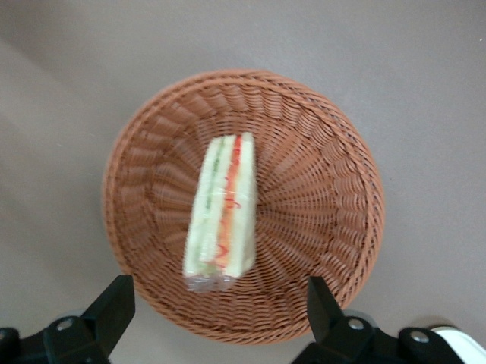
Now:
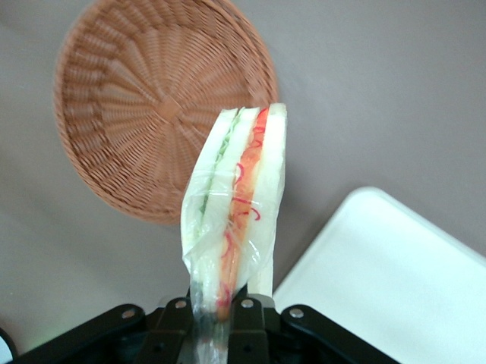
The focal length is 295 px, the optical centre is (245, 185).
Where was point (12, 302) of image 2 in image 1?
out of view
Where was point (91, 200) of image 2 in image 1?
hidden
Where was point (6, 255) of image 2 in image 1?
[12, 322]
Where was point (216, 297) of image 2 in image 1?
moved
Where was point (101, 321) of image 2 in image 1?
on the gripper
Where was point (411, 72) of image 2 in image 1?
out of view
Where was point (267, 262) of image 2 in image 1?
moved
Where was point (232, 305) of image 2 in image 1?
on the gripper
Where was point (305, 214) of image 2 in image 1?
hidden
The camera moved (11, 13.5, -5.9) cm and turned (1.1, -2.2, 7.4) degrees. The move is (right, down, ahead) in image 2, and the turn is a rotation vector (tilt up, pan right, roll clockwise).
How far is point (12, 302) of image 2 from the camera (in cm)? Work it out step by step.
Match in image 1: out of view, so can't triangulate
Depth by eye ≈ 51.9 cm
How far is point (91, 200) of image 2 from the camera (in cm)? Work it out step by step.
Match in image 1: hidden, so can't triangulate
Depth by eye ≈ 45.9 cm
